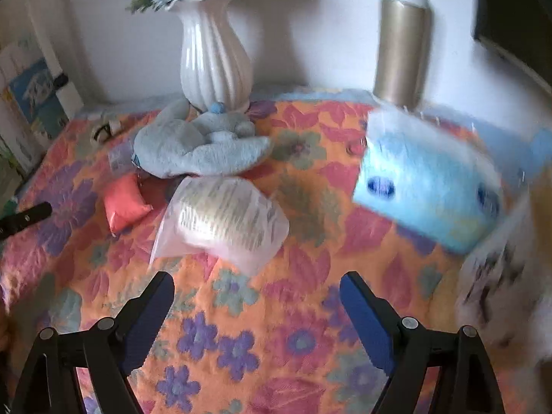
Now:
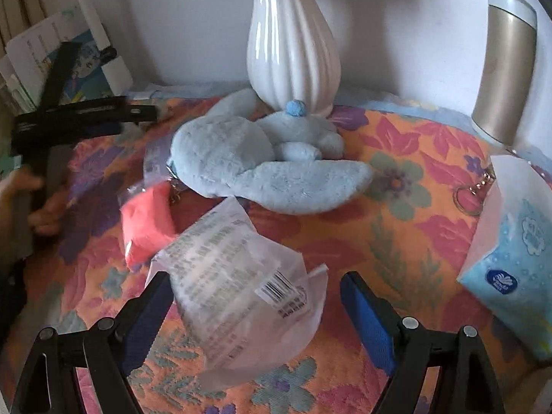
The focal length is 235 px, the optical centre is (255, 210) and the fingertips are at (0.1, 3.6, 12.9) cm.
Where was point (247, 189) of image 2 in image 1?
[189, 164]
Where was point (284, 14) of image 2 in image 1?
[206, 39]
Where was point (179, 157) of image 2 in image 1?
[141, 150]
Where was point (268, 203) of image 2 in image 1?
[204, 170]
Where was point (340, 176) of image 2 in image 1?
[249, 146]
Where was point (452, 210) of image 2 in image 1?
[345, 158]
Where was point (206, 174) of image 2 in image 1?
[161, 158]
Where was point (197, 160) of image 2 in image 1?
[154, 149]
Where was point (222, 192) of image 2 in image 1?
[173, 170]
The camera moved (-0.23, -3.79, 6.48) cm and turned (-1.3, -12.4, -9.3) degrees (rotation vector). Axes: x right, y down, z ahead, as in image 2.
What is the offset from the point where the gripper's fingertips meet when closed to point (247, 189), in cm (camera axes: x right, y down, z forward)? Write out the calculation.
Same point in image 1: (189, 164)
Lens distortion: too large to triangulate
Depth by eye ≈ 13.3 cm
Right of the camera = (x - centre x) · depth / focal length = (247 - 255) · 13.3 / 235 = -0.5 cm
Down from the camera = (y - centre y) · depth / focal length = (189 - 210) · 13.3 / 235 = -1.2 cm
From the fingertips = (right, down, depth) - fingertips = (-0.5, -1.2, 13.3) - (0.1, 3.6, 12.9) = (-0.6, -4.8, 0.4) cm
If I closed now, would that point be between the fingertips? no
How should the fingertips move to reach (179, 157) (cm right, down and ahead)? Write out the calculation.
Same point in image 1: (141, 150)
Lens distortion: too large to triangulate
Depth by eye ≈ 13.8 cm
Right of the camera ≈ -4.7 cm
Down from the camera ≈ -3.3 cm
From the fingertips = (right, down, depth) - fingertips = (-4.7, -3.3, 13.8) - (0.1, 3.6, 12.9) = (-4.8, -6.9, 0.9) cm
If I closed now, would that point be between the fingertips? no
